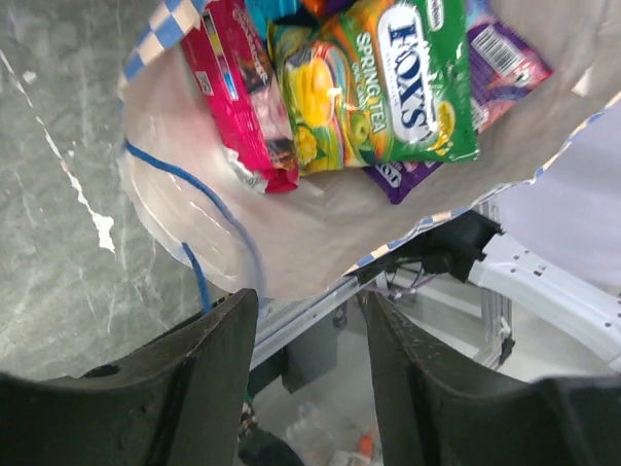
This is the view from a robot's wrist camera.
What left-right shift would put the TCP in line with the green-yellow packet at (380,82)? Reply in plain English.
Answer:
Taken left-right from the claw, the green-yellow packet at (380,82) is located 3.8 centimetres right.
How far is it, along the gripper's heading, from the fingertips to the green-yellow packet at (380,82)? Reply in plain English.
Answer:
Ignoring sideways offset, the green-yellow packet at (380,82) is ahead of the fingertips along the approach axis by 22.7 centimetres.
How far left or right should I steer the arm to line up with the purple packet at (501,62)? Reply in plain English.
Answer:
Taken left-right from the claw, the purple packet at (501,62) is located 13.1 centimetres right.
Please tell me the depth of the purple packet at (501,62) as seen from the camera. Reply in plain English.
Answer:
The distance between the camera and the purple packet at (501,62) comes out to 31.1 centimetres.
